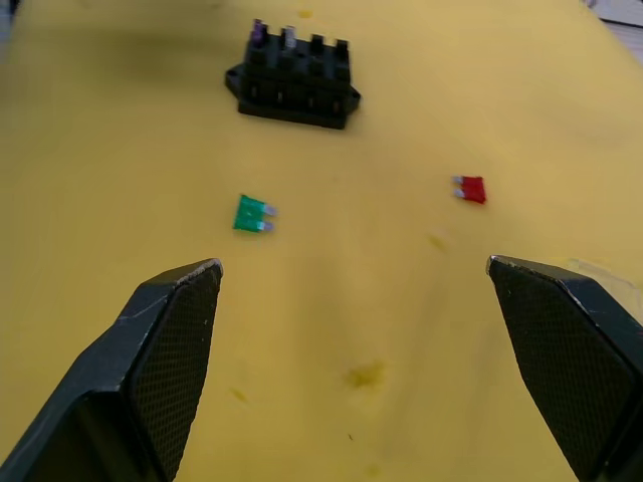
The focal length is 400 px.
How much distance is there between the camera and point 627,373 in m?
0.06

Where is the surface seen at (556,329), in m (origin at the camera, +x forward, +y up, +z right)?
(0.076, -0.017, 0.044)

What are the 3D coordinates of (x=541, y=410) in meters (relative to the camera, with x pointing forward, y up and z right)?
(0.081, -0.035, 0.045)

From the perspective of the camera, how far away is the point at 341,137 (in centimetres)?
22.3

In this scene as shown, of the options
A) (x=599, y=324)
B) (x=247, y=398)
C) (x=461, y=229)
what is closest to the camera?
(x=599, y=324)

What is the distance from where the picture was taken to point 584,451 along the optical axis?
0.223 feet

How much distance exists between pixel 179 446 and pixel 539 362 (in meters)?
0.07

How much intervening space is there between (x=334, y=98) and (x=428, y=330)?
13.6 centimetres

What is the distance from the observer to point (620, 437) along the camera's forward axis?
0.06 meters

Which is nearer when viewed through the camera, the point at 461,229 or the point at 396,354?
the point at 396,354

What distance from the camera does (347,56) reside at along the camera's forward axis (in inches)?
8.98

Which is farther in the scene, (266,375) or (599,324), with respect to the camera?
(266,375)

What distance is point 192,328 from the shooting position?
3.13 inches

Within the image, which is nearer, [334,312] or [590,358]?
[590,358]

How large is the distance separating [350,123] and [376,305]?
11.4 centimetres

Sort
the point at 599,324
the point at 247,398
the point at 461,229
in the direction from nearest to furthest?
the point at 599,324 < the point at 247,398 < the point at 461,229

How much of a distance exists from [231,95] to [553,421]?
21.0cm

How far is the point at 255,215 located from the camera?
0.18 m

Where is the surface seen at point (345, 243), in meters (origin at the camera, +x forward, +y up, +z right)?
(0.184, -0.002, 0.010)

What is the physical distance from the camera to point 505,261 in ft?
0.32

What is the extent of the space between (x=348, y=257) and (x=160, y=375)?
0.12 meters

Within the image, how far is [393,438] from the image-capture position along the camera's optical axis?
140 mm

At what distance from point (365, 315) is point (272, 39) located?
0.16m
